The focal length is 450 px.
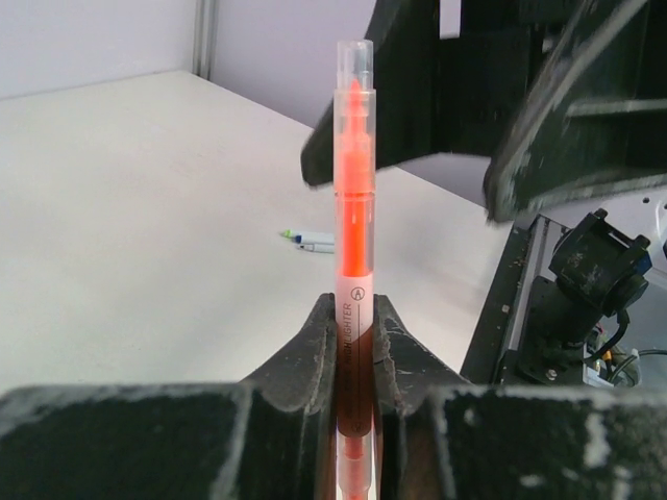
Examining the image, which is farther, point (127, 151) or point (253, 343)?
point (127, 151)

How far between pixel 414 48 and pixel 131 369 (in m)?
0.319

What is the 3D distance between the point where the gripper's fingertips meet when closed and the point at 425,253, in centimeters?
46.0

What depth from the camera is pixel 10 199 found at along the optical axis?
19.12 inches

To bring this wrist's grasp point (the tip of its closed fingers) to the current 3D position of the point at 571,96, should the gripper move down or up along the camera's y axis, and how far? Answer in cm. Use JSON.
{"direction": "up", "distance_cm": 5.7}

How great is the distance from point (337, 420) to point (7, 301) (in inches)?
15.17

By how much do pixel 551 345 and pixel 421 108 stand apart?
0.393 metres

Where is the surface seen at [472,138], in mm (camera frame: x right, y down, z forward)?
(60, -48, 187)

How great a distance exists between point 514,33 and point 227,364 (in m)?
0.325

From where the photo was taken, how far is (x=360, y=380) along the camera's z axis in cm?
11.0

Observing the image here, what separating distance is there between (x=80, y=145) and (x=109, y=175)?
0.262 feet

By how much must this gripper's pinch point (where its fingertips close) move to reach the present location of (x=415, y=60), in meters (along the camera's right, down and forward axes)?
(0.024, -0.093, 0.026)

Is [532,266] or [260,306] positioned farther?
[532,266]

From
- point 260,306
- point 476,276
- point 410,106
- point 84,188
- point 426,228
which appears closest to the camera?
point 410,106

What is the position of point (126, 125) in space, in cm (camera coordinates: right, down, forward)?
(-30.0, -18.1, 66.9)

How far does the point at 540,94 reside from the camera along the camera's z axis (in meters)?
0.108

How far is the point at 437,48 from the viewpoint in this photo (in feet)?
0.603

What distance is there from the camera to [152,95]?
77.3 centimetres

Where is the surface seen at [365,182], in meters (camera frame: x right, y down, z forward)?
(0.008, -0.015, 0.103)

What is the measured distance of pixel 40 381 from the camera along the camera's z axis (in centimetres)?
33.7

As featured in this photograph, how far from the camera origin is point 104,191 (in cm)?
53.5

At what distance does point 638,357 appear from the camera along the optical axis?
0.507m

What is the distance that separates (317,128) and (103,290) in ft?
1.122

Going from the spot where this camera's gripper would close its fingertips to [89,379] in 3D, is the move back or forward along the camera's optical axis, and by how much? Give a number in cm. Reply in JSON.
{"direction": "forward", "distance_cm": 19.8}

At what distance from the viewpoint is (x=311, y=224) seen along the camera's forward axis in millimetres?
584

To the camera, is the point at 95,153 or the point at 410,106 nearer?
the point at 410,106

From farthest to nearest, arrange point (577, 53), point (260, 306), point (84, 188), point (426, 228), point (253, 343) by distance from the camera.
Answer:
point (426, 228)
point (84, 188)
point (260, 306)
point (253, 343)
point (577, 53)
